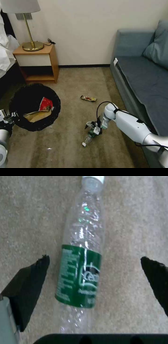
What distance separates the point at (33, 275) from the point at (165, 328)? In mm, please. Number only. 385
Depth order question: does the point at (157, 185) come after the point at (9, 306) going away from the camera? yes
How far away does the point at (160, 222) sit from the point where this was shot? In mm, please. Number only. 261
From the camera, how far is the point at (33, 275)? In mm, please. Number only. 92
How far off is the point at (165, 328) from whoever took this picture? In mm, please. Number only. 321
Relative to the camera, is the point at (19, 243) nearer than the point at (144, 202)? yes
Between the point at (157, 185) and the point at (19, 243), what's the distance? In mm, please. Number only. 285
